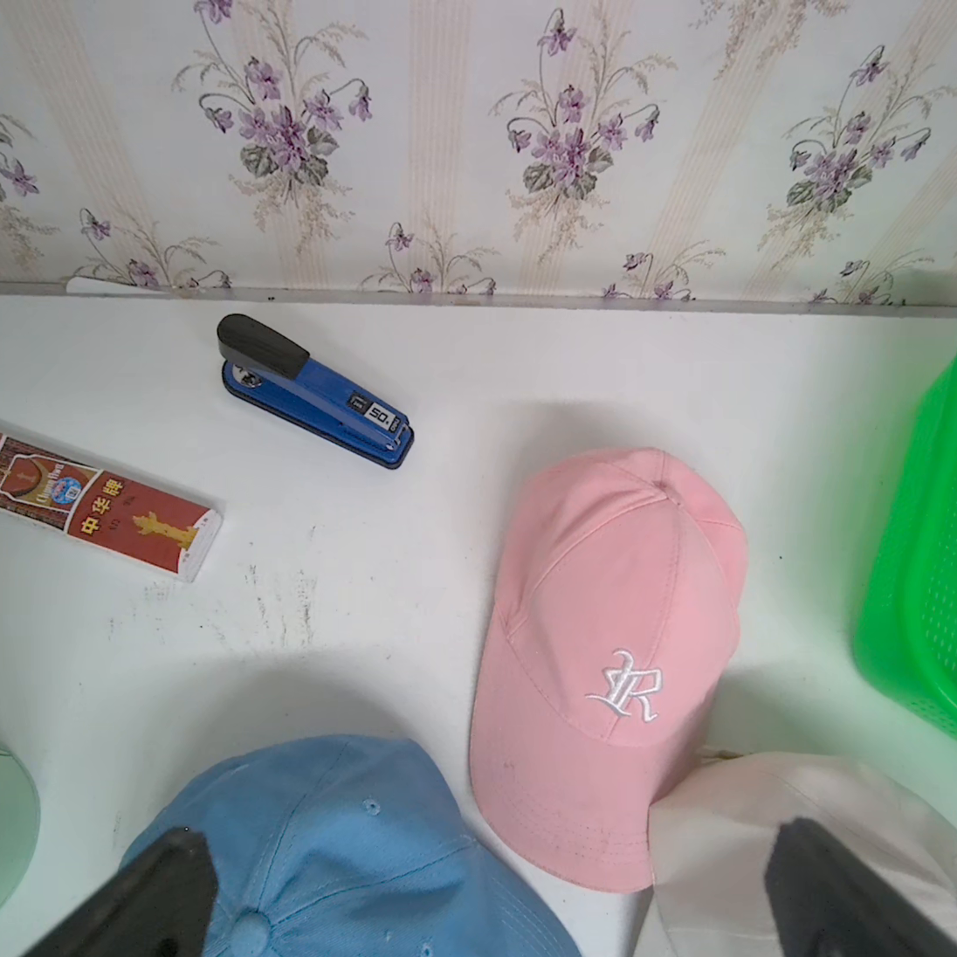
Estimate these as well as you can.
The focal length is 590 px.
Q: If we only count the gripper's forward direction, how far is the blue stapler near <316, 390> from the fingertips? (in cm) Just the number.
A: 35.5
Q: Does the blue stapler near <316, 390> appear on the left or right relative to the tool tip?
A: left
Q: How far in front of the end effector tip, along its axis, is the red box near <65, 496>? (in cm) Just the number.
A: 30.3
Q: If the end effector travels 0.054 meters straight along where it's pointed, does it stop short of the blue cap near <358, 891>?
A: Yes.
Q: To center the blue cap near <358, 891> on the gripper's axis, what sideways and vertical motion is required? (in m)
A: 0.063 left; 0.177 down
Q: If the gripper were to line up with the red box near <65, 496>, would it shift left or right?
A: left
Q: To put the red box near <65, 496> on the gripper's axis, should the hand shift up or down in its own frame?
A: down
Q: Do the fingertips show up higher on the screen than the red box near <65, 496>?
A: No.
